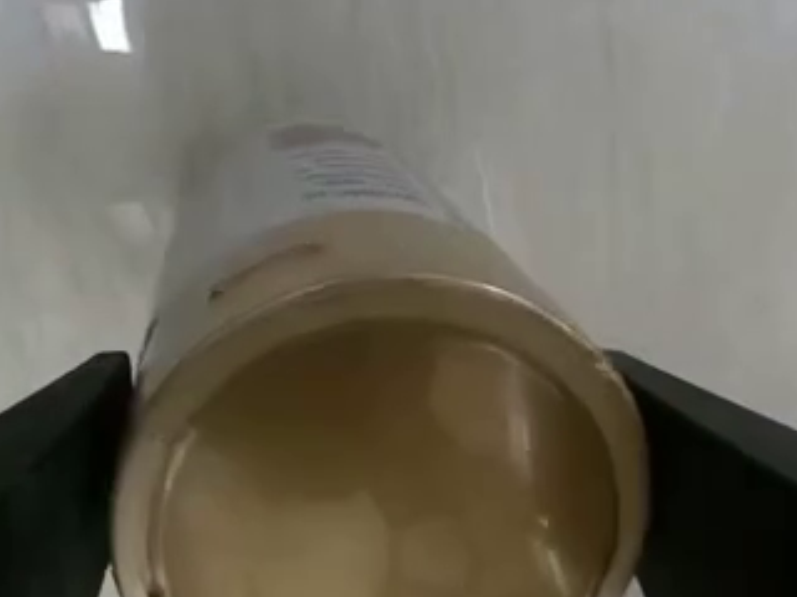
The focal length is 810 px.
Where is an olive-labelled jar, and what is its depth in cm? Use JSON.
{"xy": [384, 481], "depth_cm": 8.5}
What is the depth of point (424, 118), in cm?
18.7
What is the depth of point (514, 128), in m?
0.189
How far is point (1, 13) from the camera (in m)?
0.174
